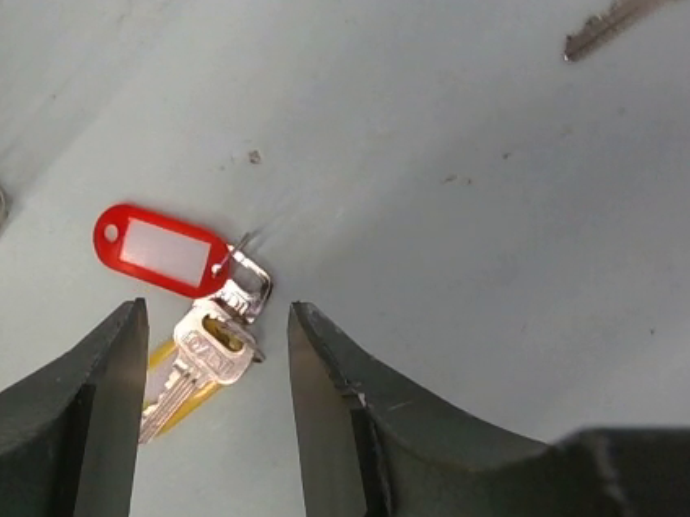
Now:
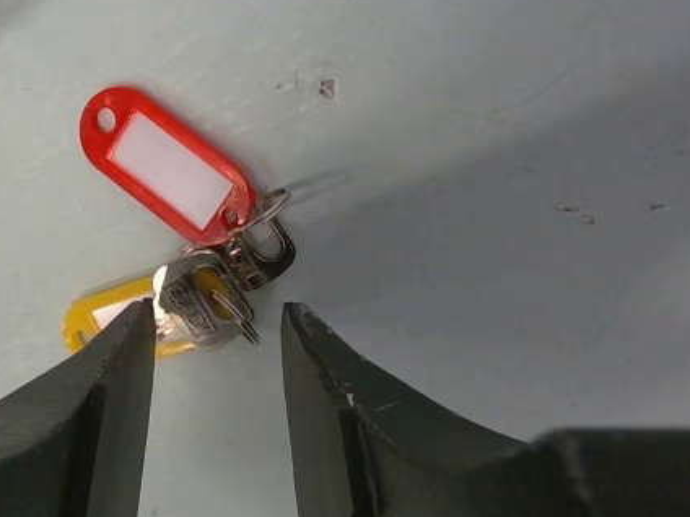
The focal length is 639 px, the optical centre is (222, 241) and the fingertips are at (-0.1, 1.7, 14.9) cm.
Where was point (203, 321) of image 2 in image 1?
[220, 358]
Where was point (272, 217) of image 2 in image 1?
[246, 258]
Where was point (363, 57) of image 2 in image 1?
[271, 128]
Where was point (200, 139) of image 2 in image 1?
[179, 221]
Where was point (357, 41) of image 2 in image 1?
[263, 119]
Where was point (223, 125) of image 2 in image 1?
[192, 207]
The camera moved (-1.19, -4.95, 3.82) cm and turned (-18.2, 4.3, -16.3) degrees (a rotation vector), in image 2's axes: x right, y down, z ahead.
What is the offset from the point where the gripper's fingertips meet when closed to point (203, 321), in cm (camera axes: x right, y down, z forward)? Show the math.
In image 1: (220, 358)
Lens distortion: small
Without the rotation = (220, 358) rotated by (18.2, -4.3, 16.3) degrees = (168, 144)
Disparity in y = 144 - 321 = -177 px
Pixels from centre = 144 - 241 = -97 px
Depth = (focal length * move down - pixels from centre * move ahead) / disparity = (639 * (-4.95) - (-97) * 3.82) / (-177) = (-3163.05 - (-370.54)) / (-177) = -2792.51 / (-177) = 15.8 cm
Right of the camera = (x - centre x) * depth / focal length = (203 - 222) * 15.8 / 639 = -0.5 cm
Down from the camera = (y - centre y) * depth / focal length = (321 - 241) * 15.8 / 639 = 2.0 cm
Offset = (right, down, depth) - fingertips = (-0.5, 2.0, 15.8) - (-0.1, 1.7, 14.9) = (-0.4, 0.3, 0.9) cm
If I closed now, would that point be between the fingertips? yes
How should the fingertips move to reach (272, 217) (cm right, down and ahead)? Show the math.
In image 1: (246, 258)
Lens distortion: small
Without the rotation = (246, 258) rotated by (18.2, -4.3, 16.3) degrees = (222, 52)
Disparity in y = 52 - 217 = -165 px
Pixels from centre = 52 - 241 = -189 px
Depth = (focal length * move down - pixels from centre * move ahead) / disparity = (639 * (-4.95) - (-189) * 3.82) / (-165) = (-3163.05 - (-721.98)) / (-165) = -2441.07 / (-165) = 14.8 cm
Right of the camera = (x - centre x) * depth / focal length = (272 - 222) * 14.8 / 639 = 1.2 cm
Down from the camera = (y - centre y) * depth / focal length = (217 - 241) * 14.8 / 639 = -0.6 cm
Offset = (right, down, depth) - fingertips = (1.2, -0.6, 14.8) - (-0.1, 1.7, 14.9) = (1.3, -2.3, -0.1) cm
If I closed now, would that point be between the fingertips? no
